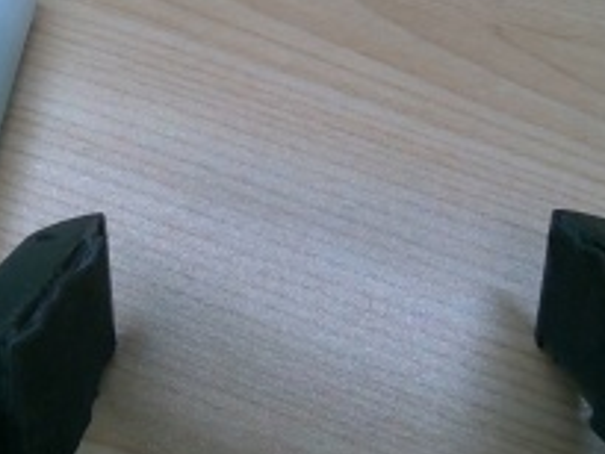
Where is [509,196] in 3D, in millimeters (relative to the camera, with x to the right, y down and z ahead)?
(38, -6, 121)

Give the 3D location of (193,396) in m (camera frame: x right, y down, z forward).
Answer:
(-0.017, 0.027, 0.101)

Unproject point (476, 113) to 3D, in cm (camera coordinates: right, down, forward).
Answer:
(3.5, -2.3, 13.0)

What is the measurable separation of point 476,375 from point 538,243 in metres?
0.028

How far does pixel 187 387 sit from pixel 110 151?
0.049 metres

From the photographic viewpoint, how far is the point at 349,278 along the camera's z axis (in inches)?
4.41

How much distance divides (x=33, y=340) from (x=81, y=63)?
85 mm

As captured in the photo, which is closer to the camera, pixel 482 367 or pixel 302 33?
pixel 482 367

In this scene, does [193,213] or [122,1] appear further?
[122,1]

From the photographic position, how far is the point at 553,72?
0.136m

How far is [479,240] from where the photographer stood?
11.7 centimetres

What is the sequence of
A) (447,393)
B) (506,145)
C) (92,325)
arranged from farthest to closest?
(506,145), (447,393), (92,325)

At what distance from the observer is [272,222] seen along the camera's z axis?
11.6 cm

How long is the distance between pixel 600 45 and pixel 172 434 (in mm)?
118

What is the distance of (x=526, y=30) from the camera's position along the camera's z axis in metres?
0.141

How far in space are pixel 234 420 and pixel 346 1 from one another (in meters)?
0.094

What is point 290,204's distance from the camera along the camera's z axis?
11.8 cm

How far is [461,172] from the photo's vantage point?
12.3 centimetres

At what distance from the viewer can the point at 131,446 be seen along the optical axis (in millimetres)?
98

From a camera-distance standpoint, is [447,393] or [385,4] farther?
[385,4]

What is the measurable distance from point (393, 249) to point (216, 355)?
0.036 meters

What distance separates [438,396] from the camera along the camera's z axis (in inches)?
4.07

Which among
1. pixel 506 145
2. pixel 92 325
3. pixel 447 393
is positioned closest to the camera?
pixel 92 325
